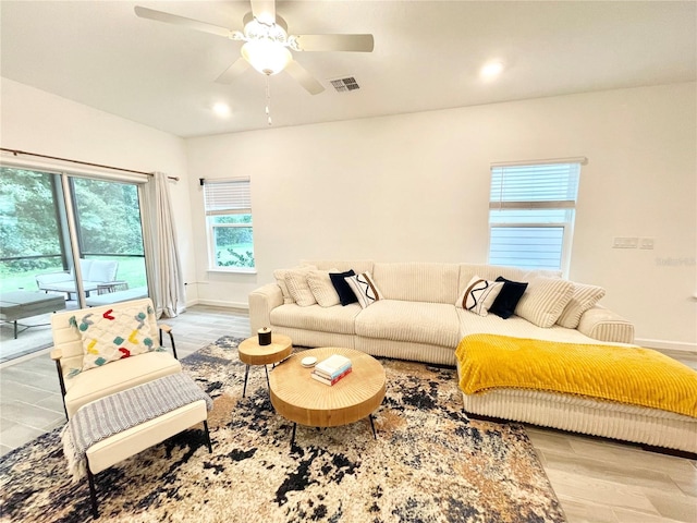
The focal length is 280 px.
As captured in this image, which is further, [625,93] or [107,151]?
[107,151]

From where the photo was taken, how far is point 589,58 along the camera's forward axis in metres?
2.27

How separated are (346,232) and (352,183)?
677 mm

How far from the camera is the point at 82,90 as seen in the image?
2.85 m

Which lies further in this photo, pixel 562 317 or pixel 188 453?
pixel 562 317

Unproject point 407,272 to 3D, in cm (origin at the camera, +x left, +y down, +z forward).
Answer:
(-70, 13, 325)

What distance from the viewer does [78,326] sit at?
6.32 ft

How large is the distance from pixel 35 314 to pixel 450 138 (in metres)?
5.24

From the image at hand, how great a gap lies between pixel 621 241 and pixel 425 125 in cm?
251

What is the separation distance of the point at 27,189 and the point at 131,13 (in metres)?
2.41

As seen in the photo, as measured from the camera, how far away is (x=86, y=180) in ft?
11.2

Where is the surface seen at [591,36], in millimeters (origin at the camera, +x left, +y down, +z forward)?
(-1781, -1646, 2014)

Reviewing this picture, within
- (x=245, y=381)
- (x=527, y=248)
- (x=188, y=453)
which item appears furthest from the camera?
(x=527, y=248)

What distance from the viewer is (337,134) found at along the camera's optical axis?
3.74 m

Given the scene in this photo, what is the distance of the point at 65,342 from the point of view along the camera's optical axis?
1.92 metres

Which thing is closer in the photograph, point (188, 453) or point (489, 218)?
point (188, 453)

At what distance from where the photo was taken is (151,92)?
2.89 meters

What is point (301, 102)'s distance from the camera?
124 inches

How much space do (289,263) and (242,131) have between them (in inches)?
82.9

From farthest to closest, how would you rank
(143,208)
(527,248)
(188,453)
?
(143,208)
(527,248)
(188,453)

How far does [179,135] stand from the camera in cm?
433

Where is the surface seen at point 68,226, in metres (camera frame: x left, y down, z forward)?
(3.22, -0.41, 3.16)

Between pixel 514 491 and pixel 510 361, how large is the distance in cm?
67
